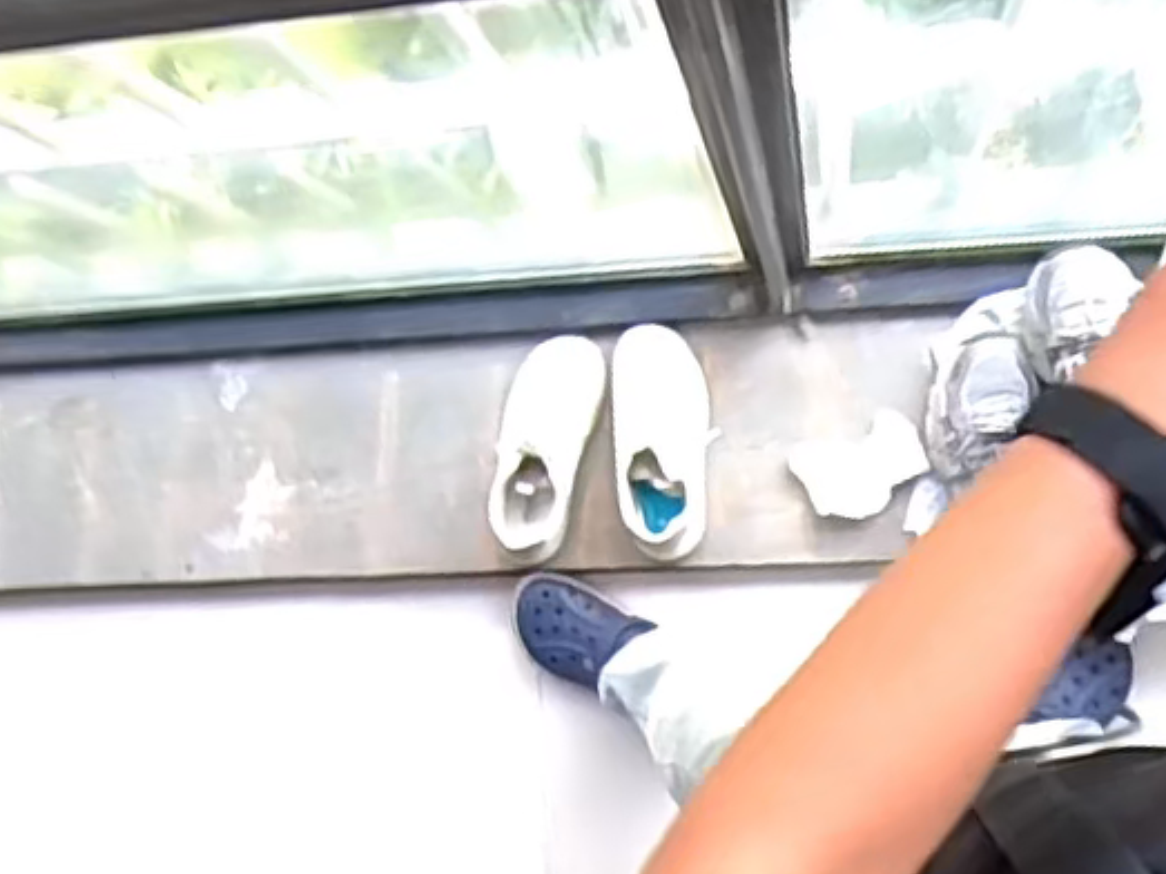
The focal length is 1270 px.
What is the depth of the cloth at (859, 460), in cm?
138.3
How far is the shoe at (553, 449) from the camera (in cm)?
140.8
